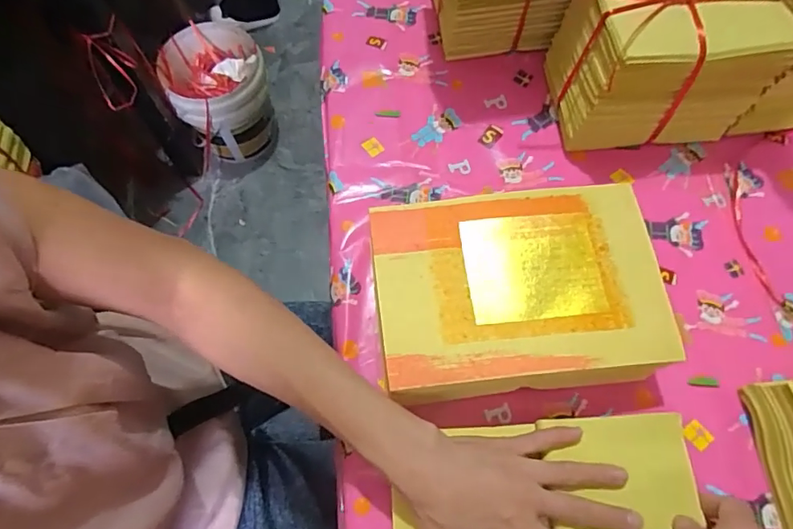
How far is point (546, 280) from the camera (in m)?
0.399
